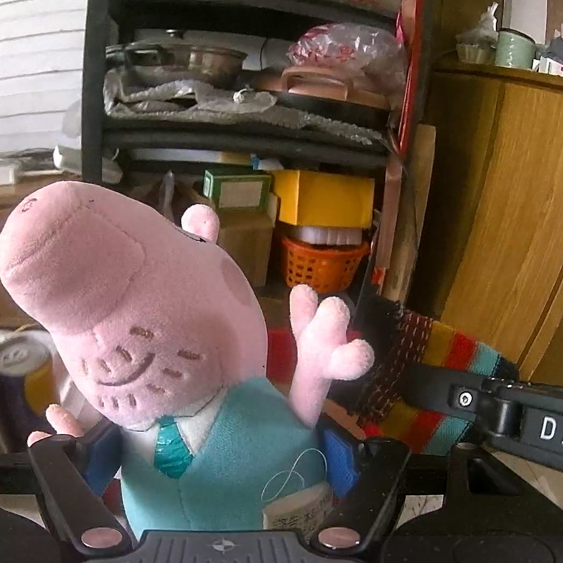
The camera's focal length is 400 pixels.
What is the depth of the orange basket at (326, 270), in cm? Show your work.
Actual size ≈ 17.5 cm
Edges: (281, 263), (356, 268)
Size in the image = √((356 - 281)² + (268 - 263)²) = 75 px
Distance from the camera = focal length × actual size / size in the image = 400 × 17.5 / 75 = 93.3 cm
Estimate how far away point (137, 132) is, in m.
0.586
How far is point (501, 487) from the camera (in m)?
0.070
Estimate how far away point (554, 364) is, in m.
0.573
